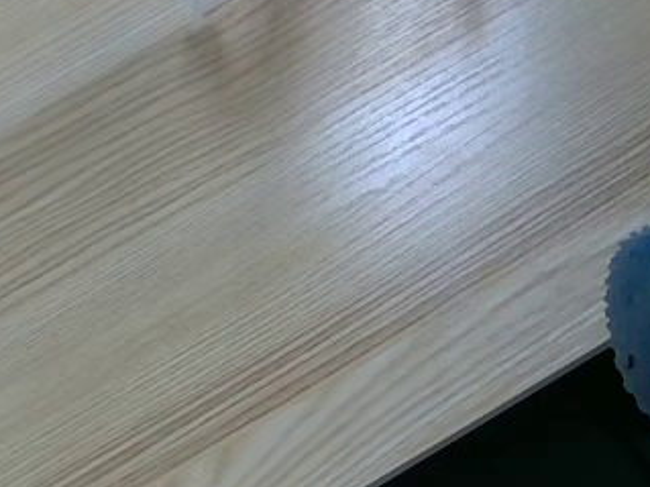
**Question:** Depth ordering question: the spot at pixel x=47, y=210 in front of the spot at pixel x=282, y=463 relative to the camera? Return a boolean.
**Answer:** False

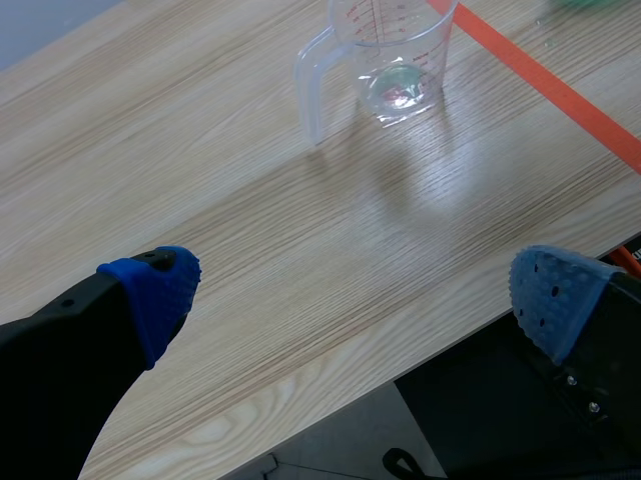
**Question:** Depth ordering question: the spot at pixel x=242, y=80 in front of the spot at pixel x=167, y=253 relative to the camera? Return a boolean.
**Answer:** False

